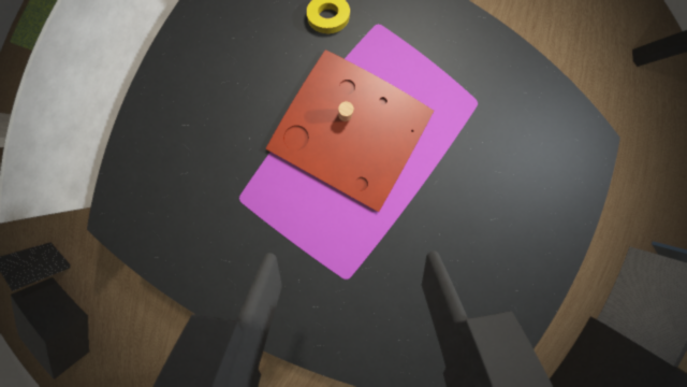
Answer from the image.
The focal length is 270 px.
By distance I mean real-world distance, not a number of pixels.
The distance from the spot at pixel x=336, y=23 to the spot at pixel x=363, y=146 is 19.3 cm.
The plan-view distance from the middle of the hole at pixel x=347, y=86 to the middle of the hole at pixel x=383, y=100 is 5.5 cm.
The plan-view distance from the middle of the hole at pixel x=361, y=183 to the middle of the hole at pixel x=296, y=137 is 11.1 cm.
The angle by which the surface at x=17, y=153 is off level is 90 deg.
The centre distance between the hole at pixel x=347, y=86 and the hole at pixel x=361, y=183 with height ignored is 14.0 cm.
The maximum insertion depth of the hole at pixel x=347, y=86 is 0.5 cm.
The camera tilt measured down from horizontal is 86 deg.
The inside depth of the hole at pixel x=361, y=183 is 0.5 cm.
